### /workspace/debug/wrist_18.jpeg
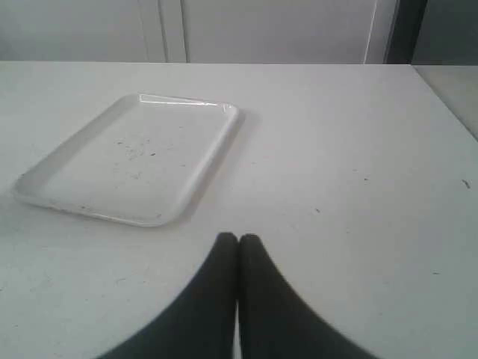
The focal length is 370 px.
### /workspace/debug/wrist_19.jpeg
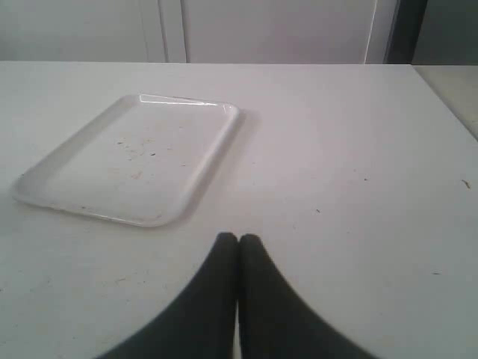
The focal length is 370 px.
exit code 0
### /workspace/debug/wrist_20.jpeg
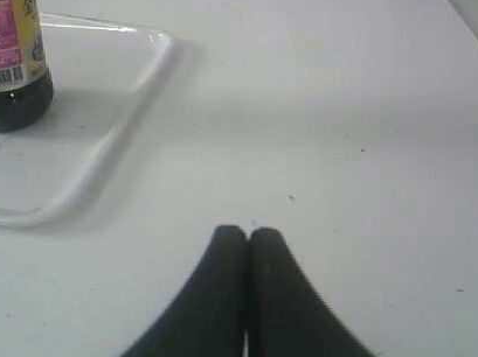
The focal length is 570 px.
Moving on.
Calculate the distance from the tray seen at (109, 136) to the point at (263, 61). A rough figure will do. 7 inches
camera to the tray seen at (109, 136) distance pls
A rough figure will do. 16 inches
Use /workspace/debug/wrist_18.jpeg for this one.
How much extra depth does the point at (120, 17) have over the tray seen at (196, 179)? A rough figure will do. 25 inches
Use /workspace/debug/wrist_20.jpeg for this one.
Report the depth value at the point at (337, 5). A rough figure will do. 25 inches
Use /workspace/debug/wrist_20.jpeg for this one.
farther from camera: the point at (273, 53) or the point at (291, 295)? the point at (273, 53)
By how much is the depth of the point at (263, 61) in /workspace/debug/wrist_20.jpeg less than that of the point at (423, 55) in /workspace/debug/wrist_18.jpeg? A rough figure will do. 17 inches
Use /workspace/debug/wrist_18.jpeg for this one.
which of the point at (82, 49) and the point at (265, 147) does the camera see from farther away the point at (82, 49)
